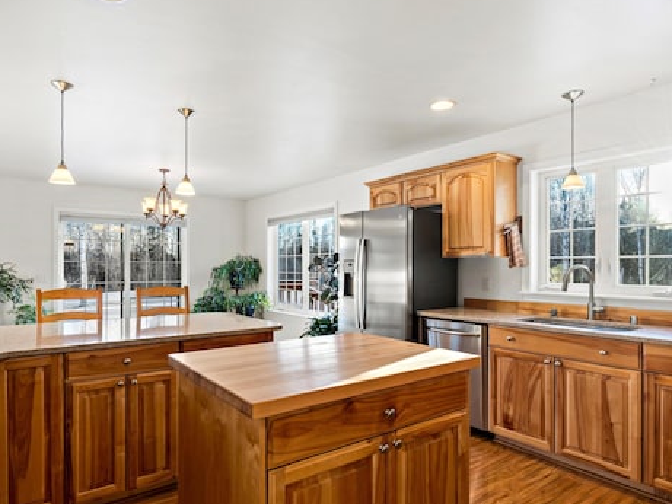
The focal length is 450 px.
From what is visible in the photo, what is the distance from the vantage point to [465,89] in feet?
9.80

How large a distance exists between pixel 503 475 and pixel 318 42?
2741 mm

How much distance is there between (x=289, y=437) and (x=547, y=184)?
3.21 m

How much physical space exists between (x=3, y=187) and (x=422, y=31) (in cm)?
571

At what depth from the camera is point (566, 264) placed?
3.55 m

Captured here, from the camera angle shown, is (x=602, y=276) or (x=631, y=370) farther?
(x=602, y=276)

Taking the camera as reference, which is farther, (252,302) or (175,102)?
(252,302)

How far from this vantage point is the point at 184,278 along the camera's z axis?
695 centimetres

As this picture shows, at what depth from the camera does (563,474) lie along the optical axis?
9.12 feet

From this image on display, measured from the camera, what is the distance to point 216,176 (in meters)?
5.72

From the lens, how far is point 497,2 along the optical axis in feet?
6.64

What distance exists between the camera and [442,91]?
3.01m

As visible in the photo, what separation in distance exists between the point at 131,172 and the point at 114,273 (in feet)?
5.84

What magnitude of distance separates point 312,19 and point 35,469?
250 centimetres

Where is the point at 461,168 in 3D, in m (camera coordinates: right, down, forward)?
(1.03, -0.69, 3.75)

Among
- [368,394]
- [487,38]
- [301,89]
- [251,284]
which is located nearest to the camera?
[368,394]

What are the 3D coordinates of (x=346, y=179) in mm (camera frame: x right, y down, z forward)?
(122, -900, 5627)

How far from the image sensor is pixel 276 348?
76.5 inches

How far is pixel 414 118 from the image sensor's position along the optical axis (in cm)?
355

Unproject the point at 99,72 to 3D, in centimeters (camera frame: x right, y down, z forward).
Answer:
(-141, -107, 265)

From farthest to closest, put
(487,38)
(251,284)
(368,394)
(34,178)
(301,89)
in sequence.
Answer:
(251,284) > (34,178) > (301,89) > (487,38) > (368,394)

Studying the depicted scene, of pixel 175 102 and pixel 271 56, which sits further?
pixel 175 102

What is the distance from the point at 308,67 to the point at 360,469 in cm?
218
